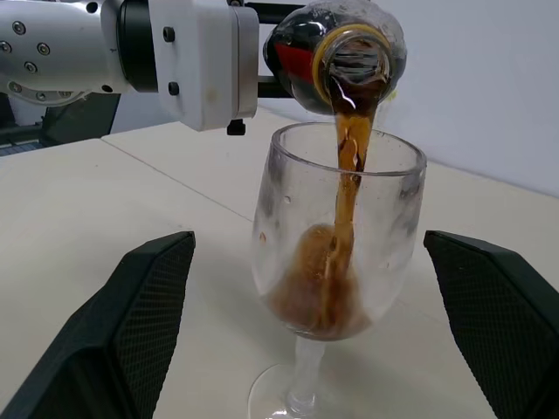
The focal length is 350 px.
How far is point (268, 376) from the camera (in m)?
0.23
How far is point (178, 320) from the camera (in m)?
0.09
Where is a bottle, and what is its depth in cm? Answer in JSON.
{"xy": [348, 41], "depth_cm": 12.0}
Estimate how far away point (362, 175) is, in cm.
11.9
